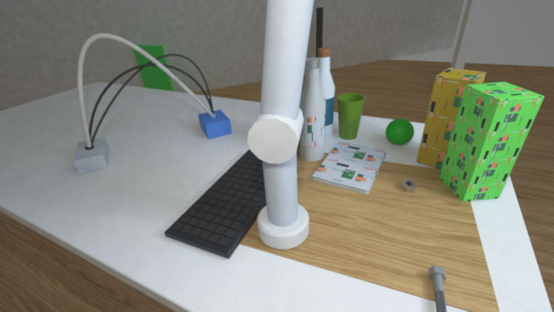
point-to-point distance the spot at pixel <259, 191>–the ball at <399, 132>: 37.7 cm
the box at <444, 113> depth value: 56.1 cm
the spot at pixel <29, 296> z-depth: 123.2 cm
